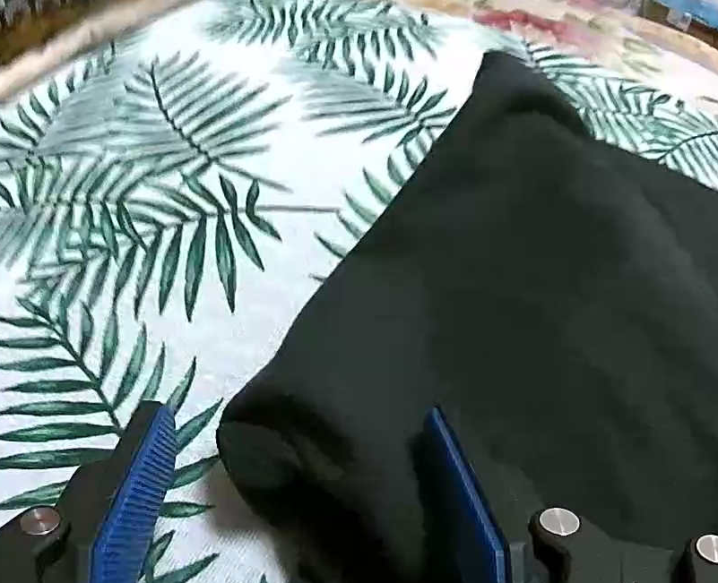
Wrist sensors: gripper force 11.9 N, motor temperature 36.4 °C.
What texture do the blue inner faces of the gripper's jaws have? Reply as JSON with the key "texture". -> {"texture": "ridged"}
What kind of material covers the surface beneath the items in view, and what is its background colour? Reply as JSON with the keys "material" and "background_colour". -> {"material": "fabric", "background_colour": "white"}
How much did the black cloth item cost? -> The photo can't show what the black cloth item cost.
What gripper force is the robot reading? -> 11.9 N
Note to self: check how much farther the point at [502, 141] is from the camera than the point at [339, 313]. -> ~0.049 metres
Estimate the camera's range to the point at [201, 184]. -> ~0.206 metres
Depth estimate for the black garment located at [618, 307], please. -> ~0.144 metres
